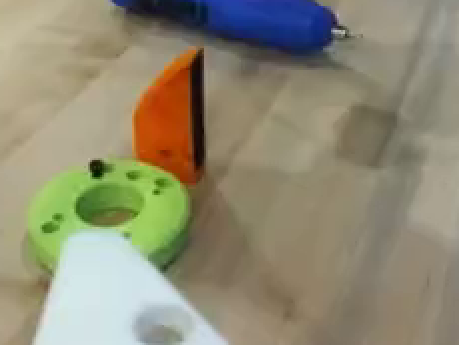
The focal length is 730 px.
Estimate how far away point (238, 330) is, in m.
0.360
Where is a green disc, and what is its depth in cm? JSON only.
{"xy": [120, 194], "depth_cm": 41.9}
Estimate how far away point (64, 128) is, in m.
0.498
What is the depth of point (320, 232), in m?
0.419
